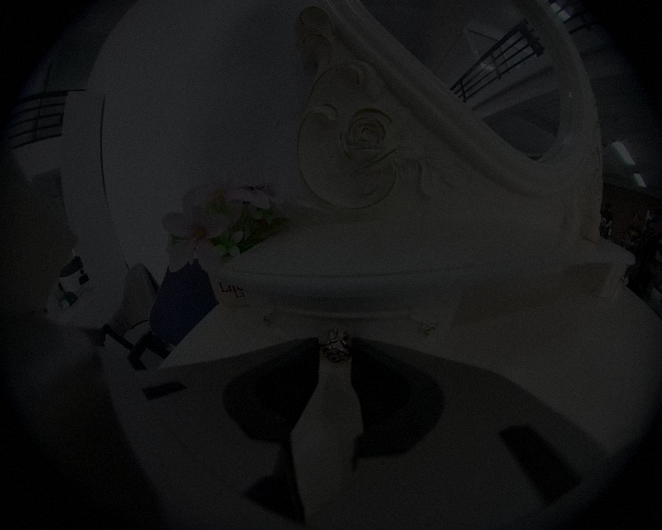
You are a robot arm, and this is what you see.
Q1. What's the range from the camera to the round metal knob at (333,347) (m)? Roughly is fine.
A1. About 0.10 m

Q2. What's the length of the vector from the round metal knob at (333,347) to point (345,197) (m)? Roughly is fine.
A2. About 0.16 m

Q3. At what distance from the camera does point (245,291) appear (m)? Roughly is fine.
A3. About 0.12 m

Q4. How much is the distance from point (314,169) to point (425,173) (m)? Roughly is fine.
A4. About 0.13 m

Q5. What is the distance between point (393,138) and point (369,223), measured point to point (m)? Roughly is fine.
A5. About 0.10 m

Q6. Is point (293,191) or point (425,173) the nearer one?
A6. Point (425,173)

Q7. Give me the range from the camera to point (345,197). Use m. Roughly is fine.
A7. About 0.18 m

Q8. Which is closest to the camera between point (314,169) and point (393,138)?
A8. Point (393,138)

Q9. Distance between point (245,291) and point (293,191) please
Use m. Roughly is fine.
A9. About 0.14 m

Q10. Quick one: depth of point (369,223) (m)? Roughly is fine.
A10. About 0.18 m

